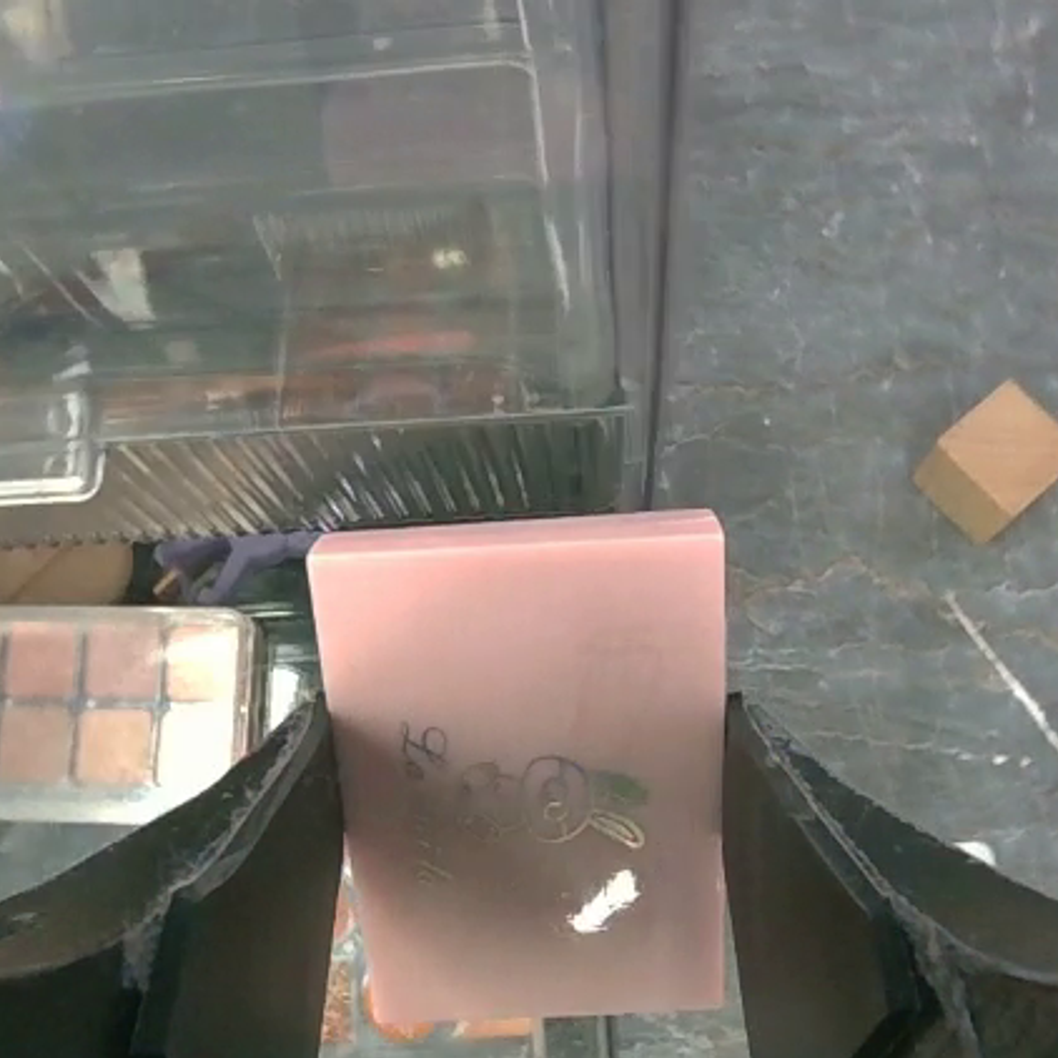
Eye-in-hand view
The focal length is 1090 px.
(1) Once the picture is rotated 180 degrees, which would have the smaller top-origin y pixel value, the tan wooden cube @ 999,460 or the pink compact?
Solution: The pink compact.
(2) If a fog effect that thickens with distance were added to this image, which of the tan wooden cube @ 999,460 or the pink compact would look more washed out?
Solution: The tan wooden cube.
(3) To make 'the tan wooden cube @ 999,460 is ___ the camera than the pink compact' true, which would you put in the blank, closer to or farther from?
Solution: Farther from.
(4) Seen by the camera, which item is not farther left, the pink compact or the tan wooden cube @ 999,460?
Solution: The tan wooden cube.
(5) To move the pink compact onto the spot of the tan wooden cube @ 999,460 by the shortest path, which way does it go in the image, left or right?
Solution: Right.
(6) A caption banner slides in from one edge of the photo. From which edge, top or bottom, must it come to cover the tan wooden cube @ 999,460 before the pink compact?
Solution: Top.
